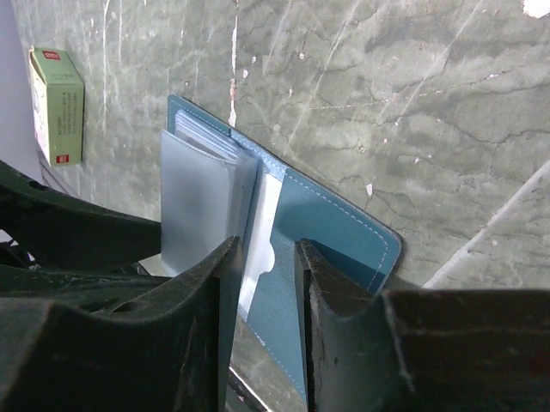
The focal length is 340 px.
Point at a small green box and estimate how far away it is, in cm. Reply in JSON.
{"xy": [59, 103], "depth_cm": 32.4}
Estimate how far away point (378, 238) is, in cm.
12.3
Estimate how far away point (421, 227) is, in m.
0.113
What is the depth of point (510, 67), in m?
0.086
